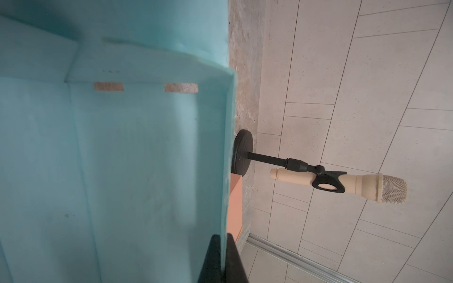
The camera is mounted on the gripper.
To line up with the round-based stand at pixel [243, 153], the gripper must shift right.
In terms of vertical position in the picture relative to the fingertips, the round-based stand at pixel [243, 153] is further up.
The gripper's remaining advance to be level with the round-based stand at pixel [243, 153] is 27.4 centimetres.
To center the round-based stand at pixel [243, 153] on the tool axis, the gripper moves 6.3 centimetres to the right and 8.6 centimetres down.
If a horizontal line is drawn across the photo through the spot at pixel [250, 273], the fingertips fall above it.
